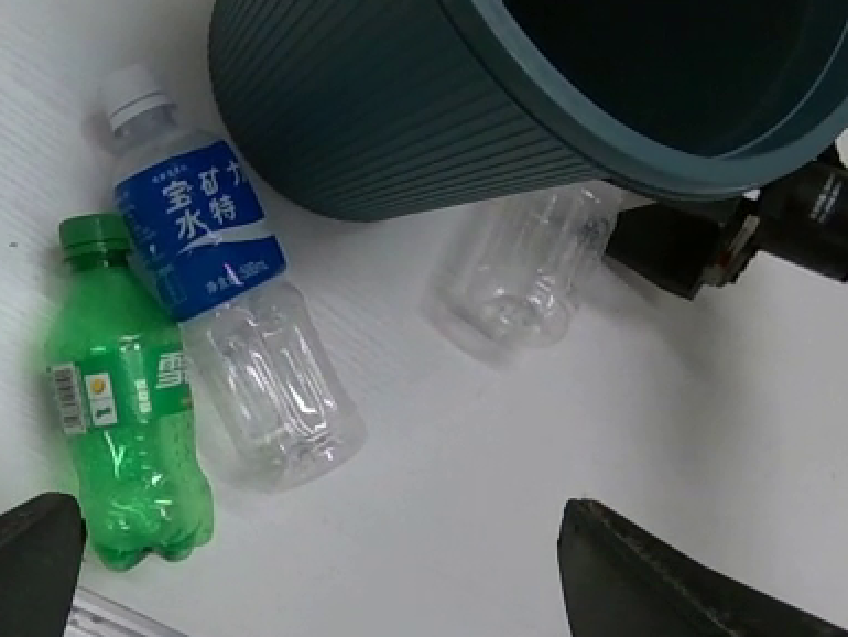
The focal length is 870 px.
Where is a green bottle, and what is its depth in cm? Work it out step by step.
Pixel: (122, 422)
Opposite edges: (86, 217), (153, 554)
Apparent size = √((153 - 86)² + (554 - 217)²) = 344 px
Actual size ≈ 15.5 cm
Distance = focal length × actual size / apparent size = 870 × 15.5 / 344 = 39.2 cm
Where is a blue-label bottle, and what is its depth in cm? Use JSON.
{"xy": [210, 267], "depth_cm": 39.0}
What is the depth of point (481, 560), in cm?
53.0
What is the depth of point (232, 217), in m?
0.39
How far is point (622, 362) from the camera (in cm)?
57.7
